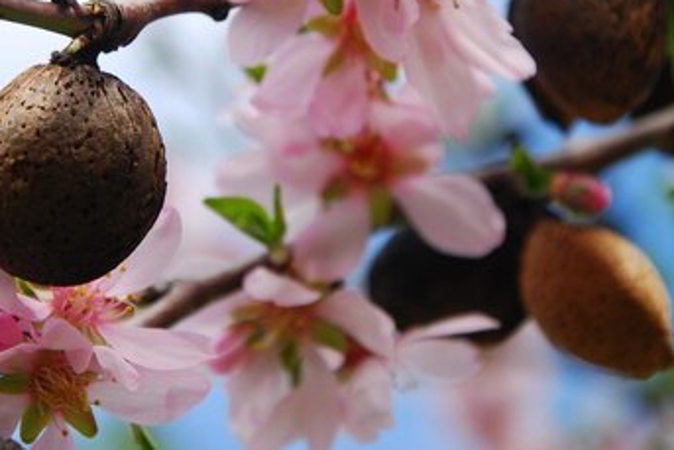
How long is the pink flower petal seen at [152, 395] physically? I'd say 0.017m.
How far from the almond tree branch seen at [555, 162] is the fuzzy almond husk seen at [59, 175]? My estimate is 0.131m.
